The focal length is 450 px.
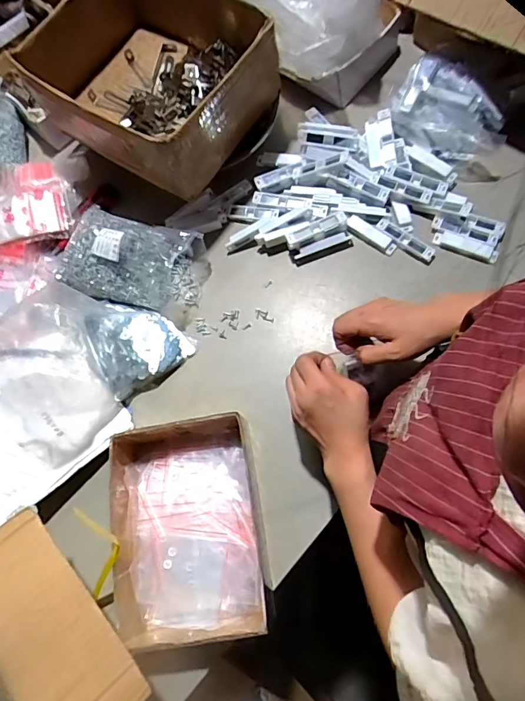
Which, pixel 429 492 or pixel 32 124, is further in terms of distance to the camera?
pixel 32 124

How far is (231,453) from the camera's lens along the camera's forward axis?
614 mm

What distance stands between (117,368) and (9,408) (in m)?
0.161

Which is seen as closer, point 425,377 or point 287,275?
point 425,377

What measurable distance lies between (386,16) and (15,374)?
2.586 ft

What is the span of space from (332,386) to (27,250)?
0.552 meters

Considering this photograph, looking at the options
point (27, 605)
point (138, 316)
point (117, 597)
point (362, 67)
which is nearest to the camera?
point (27, 605)

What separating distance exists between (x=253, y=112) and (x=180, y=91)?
0.386 feet

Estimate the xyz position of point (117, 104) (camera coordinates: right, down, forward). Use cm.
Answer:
(-23.7, -40.1, 74.0)

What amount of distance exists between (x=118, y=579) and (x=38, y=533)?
5.31 inches

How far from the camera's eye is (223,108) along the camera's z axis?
2.057 feet

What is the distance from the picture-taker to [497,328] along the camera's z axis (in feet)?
1.091

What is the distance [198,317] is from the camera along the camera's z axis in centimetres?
69.3

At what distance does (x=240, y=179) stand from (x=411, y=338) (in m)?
0.410

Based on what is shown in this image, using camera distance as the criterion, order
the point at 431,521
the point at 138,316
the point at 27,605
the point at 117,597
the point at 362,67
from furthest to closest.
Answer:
the point at 362,67
the point at 138,316
the point at 117,597
the point at 27,605
the point at 431,521

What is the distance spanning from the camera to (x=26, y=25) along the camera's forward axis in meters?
0.841

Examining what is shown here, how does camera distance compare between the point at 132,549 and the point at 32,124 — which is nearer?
the point at 132,549

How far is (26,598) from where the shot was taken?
459 millimetres

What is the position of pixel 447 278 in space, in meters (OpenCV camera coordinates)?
(0.272, -0.106, 0.669)

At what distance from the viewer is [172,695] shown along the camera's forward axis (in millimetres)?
545

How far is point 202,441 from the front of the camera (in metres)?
0.627

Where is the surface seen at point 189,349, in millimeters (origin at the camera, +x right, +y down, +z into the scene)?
(-110, -1, 681)

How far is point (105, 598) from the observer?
0.556 meters
